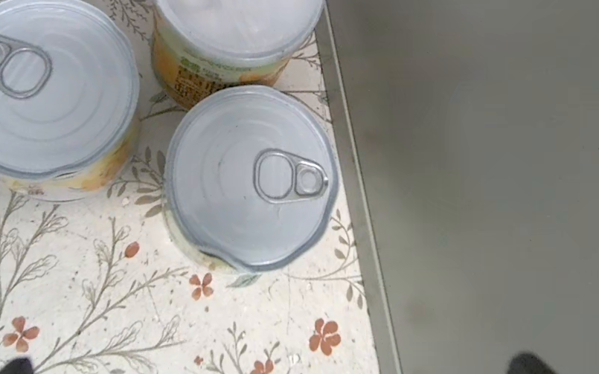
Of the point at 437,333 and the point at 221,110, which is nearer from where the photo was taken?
the point at 221,110

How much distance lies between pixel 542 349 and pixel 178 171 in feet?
0.477

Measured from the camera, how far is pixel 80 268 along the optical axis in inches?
9.67

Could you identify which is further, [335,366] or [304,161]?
[335,366]

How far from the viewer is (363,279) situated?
28.5cm

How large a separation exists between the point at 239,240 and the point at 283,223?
20 mm

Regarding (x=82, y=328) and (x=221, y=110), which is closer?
(x=221, y=110)

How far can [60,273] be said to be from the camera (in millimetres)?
243

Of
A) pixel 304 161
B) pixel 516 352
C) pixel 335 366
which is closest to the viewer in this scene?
pixel 516 352

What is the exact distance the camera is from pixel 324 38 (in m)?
0.292

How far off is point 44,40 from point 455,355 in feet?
0.701

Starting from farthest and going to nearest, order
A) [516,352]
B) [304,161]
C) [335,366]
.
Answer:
[335,366] → [304,161] → [516,352]

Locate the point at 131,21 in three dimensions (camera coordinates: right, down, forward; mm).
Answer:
(-96, -88, 269)

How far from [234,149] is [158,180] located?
0.220 ft

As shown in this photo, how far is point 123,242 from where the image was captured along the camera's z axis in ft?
0.829

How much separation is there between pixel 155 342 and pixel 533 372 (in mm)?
195

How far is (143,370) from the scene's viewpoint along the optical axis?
248 millimetres

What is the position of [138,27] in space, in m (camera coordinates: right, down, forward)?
(-0.091, -0.085, 0.269)

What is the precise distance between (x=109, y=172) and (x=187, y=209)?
0.158ft

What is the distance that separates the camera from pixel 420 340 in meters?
0.250

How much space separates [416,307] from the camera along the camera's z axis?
249 mm

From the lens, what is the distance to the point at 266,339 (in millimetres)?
267

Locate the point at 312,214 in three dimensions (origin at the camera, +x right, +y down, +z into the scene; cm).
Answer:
(0.5, 0.9, 22.0)
